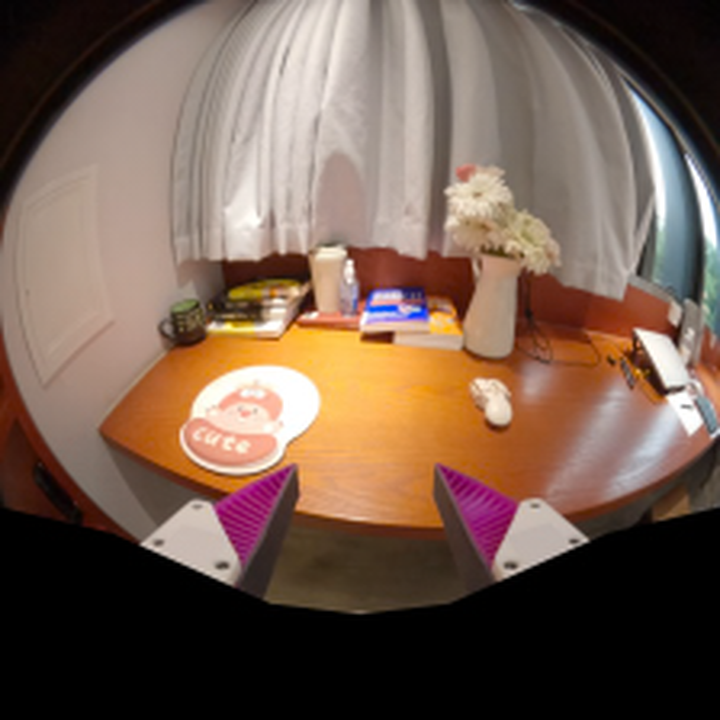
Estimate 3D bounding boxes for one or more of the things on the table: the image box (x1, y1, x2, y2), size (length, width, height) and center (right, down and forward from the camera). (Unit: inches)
- cartoon mouse pad: [180, 366, 321, 476], [9.5, 8.3, 0.8], [-7.3, 3.1, 16.6] in

